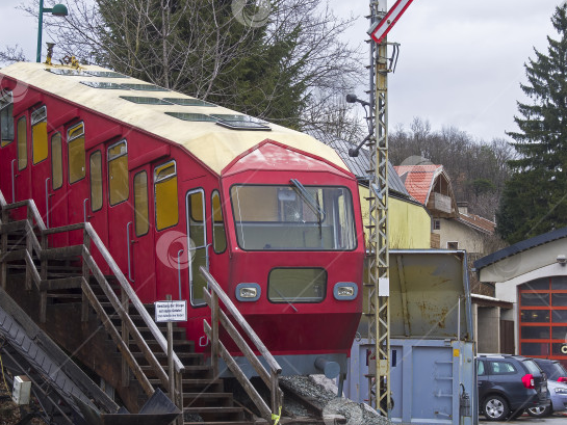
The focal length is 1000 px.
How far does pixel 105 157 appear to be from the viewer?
14.5 meters

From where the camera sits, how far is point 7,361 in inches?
488

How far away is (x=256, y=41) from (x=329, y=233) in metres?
14.7

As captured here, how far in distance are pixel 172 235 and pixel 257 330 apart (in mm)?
1642

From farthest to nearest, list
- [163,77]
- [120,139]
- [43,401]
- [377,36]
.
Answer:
[163,77], [377,36], [120,139], [43,401]

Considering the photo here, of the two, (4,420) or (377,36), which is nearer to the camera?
(4,420)

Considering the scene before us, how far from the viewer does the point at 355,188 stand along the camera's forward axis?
13166mm

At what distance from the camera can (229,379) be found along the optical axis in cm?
1283

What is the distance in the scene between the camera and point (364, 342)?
1901 cm

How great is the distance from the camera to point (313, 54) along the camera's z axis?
28.5m

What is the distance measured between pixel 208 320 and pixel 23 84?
6855mm

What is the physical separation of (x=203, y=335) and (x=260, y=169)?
2.17m

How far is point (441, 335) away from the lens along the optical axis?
19549 mm

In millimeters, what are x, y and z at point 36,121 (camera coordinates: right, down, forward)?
(-4099, -1521, 16507)

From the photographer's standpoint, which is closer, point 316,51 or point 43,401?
point 43,401

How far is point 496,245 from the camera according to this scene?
64805 millimetres

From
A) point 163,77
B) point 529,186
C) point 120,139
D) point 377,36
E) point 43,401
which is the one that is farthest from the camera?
point 529,186

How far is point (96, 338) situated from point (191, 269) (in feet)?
4.80

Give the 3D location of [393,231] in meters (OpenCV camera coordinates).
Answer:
(4.34, 0.74, 39.94)

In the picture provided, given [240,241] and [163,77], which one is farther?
[163,77]

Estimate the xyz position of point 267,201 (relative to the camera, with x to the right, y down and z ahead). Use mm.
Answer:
(-196, -143, 12568)

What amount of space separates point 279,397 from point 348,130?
66.4 ft

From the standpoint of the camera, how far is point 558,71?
5671cm
